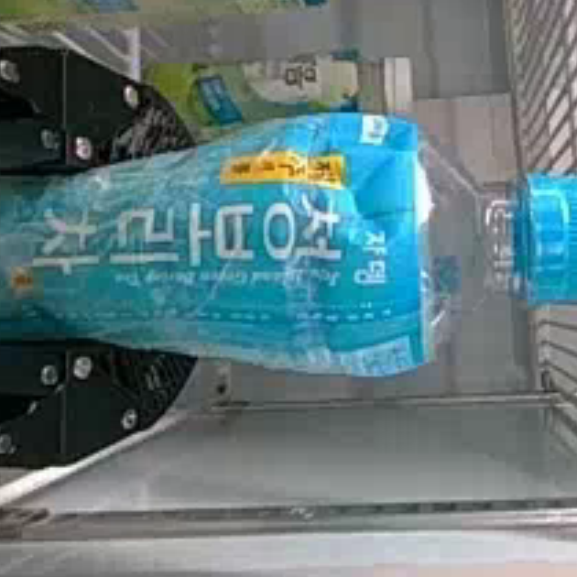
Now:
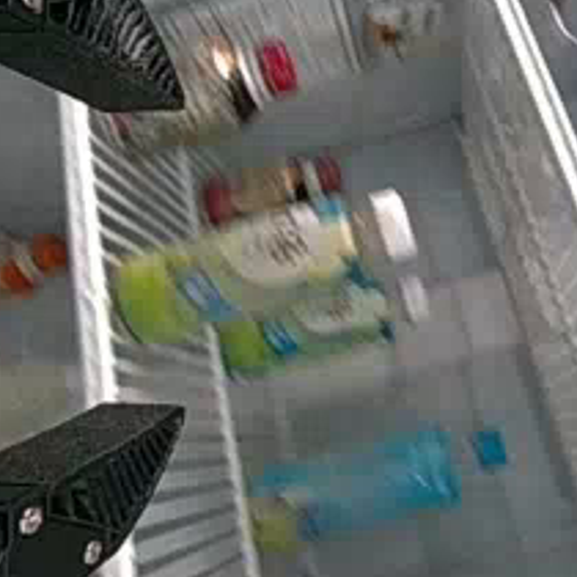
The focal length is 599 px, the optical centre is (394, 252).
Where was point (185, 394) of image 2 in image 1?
hidden
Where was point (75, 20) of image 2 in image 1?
out of view
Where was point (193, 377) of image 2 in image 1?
hidden
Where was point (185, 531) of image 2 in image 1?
hidden
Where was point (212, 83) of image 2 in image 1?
out of view
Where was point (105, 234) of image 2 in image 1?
out of view
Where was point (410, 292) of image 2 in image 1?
[393, 80]
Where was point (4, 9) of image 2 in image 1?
out of view
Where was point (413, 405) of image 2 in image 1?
hidden
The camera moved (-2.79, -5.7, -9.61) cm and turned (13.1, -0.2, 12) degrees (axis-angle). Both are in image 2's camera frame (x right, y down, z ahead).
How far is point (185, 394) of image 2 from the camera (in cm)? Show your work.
Match in image 1: hidden, so can't triangulate
Estimated depth ≈ 43.5 cm
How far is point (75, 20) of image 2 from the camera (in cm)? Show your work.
Match in image 1: out of view, so can't triangulate
Estimated depth ≈ 13.1 cm
